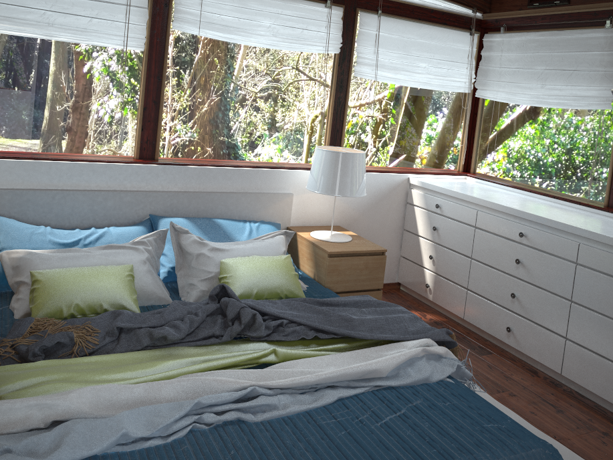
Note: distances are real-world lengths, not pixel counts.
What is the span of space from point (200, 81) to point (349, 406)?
229 centimetres

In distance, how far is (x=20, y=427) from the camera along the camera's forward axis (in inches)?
74.3

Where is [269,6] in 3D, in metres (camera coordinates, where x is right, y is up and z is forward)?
(-0.25, 1.50, 3.76)

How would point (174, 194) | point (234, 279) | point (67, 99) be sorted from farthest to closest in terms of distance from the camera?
1. point (174, 194)
2. point (67, 99)
3. point (234, 279)

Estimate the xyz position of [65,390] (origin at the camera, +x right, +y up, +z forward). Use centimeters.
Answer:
(-79, -52, 205)

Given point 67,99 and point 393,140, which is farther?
point 393,140

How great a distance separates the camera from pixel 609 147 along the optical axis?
12.4 ft

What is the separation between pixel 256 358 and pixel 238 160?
1802mm

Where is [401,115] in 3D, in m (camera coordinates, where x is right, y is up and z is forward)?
(0.75, 0.89, 4.50)

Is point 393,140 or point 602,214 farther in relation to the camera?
point 393,140

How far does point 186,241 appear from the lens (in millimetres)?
3294

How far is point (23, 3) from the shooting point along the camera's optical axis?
3.11 meters

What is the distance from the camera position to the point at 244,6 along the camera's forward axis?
3.67 meters

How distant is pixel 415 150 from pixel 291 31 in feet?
4.77

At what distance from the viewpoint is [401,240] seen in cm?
462

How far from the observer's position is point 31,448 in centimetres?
178

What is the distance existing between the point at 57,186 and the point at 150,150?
589mm

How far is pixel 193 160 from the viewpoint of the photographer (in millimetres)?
3836

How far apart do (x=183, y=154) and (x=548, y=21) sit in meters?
2.77

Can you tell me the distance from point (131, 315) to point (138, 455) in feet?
2.56

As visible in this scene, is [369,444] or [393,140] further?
[393,140]

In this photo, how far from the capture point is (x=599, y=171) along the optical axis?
152 inches

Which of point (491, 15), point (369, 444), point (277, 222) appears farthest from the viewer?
point (491, 15)
